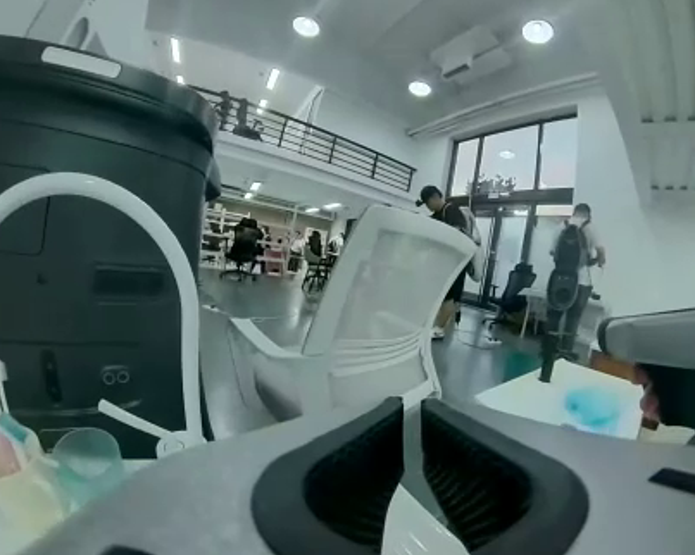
### Of the point at (526, 173) and the point at (435, 31), which sits deeper in the scene?
the point at (526, 173)

### Of the point at (275, 314) and the point at (350, 205), which sits deeper in the scene?
the point at (350, 205)

### Of the point at (262, 102) and the point at (383, 293), which sits deeper in the scene?
the point at (262, 102)

### From this vantage point, how far off is the point at (269, 143)?
about 509 cm

### Measure the straight-line distance from the point at (275, 314) to the point at (383, 293).
about 252 cm

### Measure how far the point at (269, 143) and the point at (350, 205) are from each other.
about 231 cm

